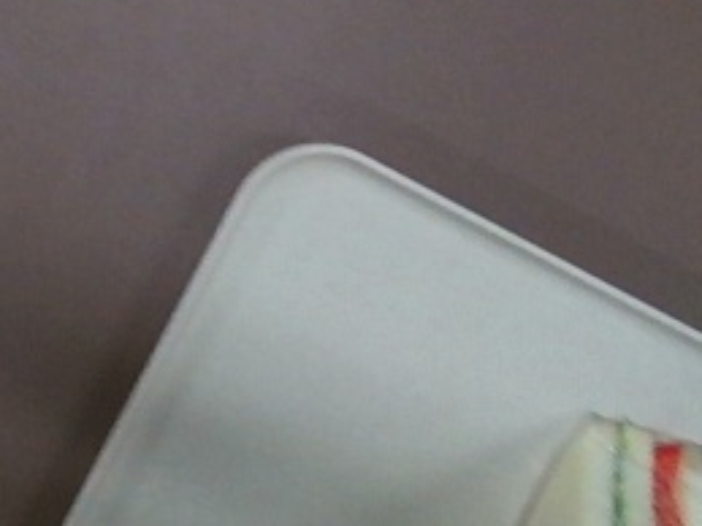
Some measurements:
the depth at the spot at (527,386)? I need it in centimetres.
41.7 centimeters
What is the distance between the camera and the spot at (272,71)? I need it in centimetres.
38.7 centimeters
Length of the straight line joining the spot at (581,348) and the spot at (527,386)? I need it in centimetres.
2.5 centimeters
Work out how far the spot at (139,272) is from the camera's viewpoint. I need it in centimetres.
38.7 centimeters
